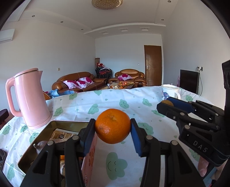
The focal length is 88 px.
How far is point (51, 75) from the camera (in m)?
2.14
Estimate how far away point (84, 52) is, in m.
3.49
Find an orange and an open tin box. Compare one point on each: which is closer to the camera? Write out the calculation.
Orange: pixel (112, 126), depth ≈ 9.4 cm
Open tin box: pixel (47, 138), depth ≈ 18.7 cm
Compare the depths: 9.4 < 18.7
Closer: orange
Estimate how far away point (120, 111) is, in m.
0.11
